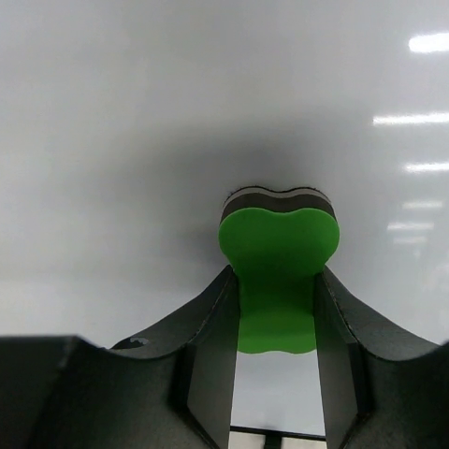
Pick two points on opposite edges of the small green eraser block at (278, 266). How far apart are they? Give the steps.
True size ≈ 6.1 cm
Edge pixels: (278, 192), (278, 350)
Size in pixels = 350 - 192 = 158 px
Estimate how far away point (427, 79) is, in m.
0.114
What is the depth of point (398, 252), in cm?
15.5
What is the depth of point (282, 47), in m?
0.111
